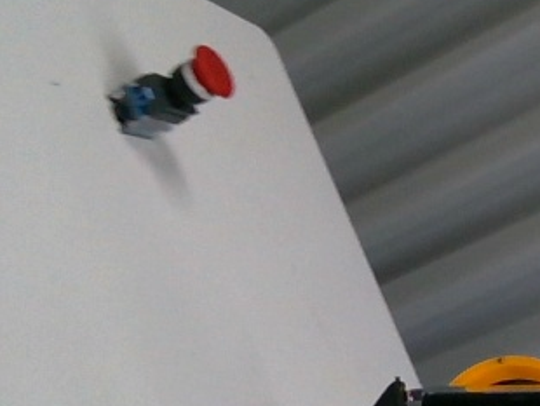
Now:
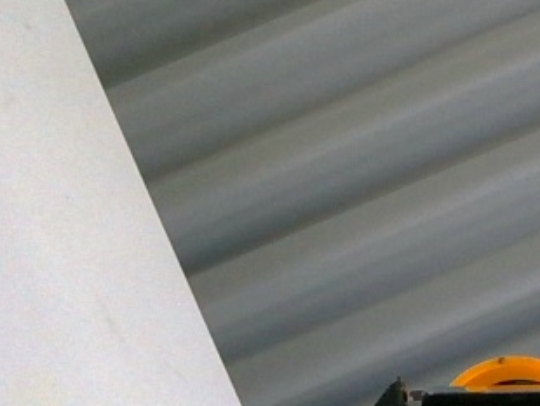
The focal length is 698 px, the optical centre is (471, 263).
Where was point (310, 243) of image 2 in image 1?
[490, 256]
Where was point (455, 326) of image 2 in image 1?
out of view
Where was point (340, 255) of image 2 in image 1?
[518, 267]
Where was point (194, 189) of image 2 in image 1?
[387, 209]
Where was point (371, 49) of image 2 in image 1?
out of view
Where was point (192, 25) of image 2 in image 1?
[384, 63]
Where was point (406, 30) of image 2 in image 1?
out of view
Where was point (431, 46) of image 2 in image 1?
out of view
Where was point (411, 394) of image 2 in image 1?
on the gripper
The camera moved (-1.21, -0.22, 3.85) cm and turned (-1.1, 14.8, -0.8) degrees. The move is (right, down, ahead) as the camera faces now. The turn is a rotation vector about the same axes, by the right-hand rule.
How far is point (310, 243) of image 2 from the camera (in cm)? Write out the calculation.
Match in image 1: (490, 256)
Lens distortion: small
With the camera's turn undone = (490, 256) rotated by (1.1, -14.8, 0.8) degrees = (307, 241)
Disparity in x = 307 - 310 = -3 px, too small to triangulate
Depth ~ 91.4 cm
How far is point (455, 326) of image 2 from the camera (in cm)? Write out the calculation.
Match in image 1: out of view, so can't triangulate
Depth ~ 93.0 cm
